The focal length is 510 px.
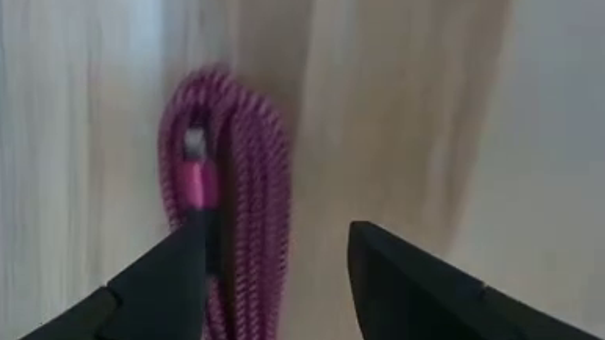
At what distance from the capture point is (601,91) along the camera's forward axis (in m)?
0.129

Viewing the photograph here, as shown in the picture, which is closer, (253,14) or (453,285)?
(453,285)

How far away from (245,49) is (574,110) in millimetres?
80

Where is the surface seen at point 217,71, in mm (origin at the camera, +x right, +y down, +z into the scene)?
(-21, -24, 124)

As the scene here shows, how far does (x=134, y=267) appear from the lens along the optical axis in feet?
0.259

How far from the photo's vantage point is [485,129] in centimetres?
13.1

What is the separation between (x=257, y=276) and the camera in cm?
13.0

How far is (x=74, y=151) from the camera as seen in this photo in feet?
0.432

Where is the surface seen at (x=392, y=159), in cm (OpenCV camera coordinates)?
(2.2, -0.3, 13.3)

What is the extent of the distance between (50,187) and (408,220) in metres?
0.098

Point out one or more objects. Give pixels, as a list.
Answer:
- magenta braided cable (234, 201)

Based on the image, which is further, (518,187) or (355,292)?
(518,187)

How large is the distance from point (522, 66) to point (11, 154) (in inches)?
5.28

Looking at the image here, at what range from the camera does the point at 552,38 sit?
0.125 meters

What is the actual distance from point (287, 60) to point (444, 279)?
0.222 ft

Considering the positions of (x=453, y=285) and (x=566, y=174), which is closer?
(x=453, y=285)

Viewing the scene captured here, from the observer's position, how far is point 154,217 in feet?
0.452

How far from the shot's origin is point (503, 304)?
7.3 centimetres
